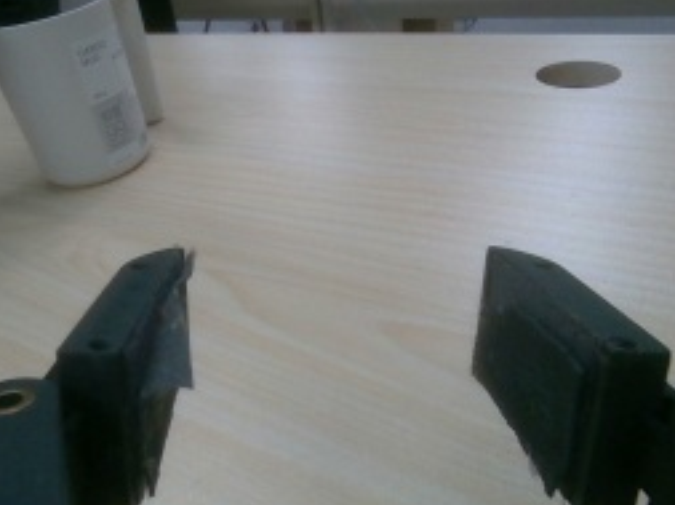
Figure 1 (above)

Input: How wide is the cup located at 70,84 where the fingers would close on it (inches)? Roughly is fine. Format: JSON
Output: {"answer_in": 3}
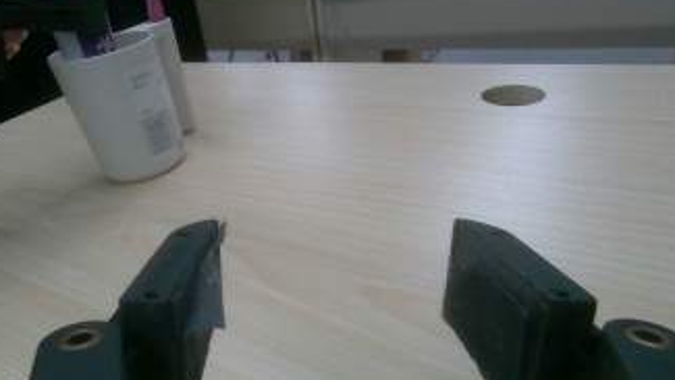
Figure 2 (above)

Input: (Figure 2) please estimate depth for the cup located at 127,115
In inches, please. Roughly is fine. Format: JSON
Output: {"answer_in": 13}
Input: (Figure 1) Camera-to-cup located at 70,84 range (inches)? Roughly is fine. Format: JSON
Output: {"answer_in": 12}
